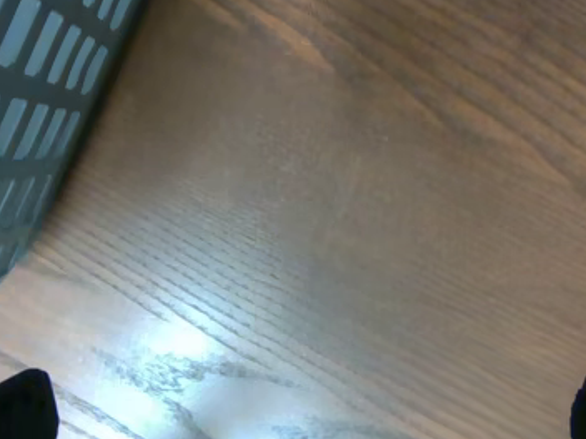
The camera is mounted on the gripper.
[request] For point <387, 170> and point <34, 142>, whose distance to the camera is larger?
[reply] Point <387, 170>, I'd say.
[request] Compute the depth of point <252, 263> in camera coordinates.
[reply] That's 13.3 inches.
[request] In this photo, does point <531, 162> lie less than 7.8 inches from the point the shot was taken from? Reply YES or NO.
[reply] NO
[request] How far away does point <65, 330> sit from the point where this was shot?
[reply] 13.6 inches from the camera.
[request] distance from point <531, 162> to point <252, 263>?
[reply] It's about 7.2 inches.
[request] What's the as-the-crow-flies distance from point <65, 330> to point <97, 346>?
[reply] Best guess: 0.9 inches.
[request] What's the depth of point <147, 426> in this frame?
[reply] The camera is 13.7 inches from point <147, 426>.
[request] Let me check the distance from point <387, 170> to point <147, 426>.
[reply] roughly 8.7 inches
